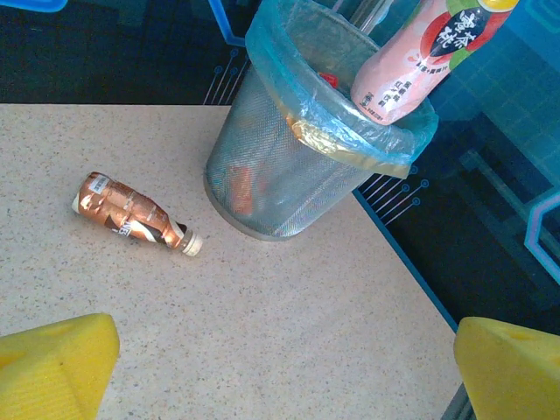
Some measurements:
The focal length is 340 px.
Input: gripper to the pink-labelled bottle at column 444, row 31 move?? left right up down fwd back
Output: You'd move 13.2 centimeters to the right, 7.8 centimeters up and 25.5 centimeters forward.
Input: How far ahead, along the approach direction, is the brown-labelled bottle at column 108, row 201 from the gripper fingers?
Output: 29.5 centimeters more.
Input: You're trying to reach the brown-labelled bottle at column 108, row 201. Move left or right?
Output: That's left.
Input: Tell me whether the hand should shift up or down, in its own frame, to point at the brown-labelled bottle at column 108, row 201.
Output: For pointing at the brown-labelled bottle at column 108, row 201, the required vertical shift in the end effector's frame is down.
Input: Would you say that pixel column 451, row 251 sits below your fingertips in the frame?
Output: No.
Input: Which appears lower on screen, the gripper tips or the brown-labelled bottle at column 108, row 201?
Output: In the image, the gripper tips appear lower than the brown-labelled bottle at column 108, row 201.
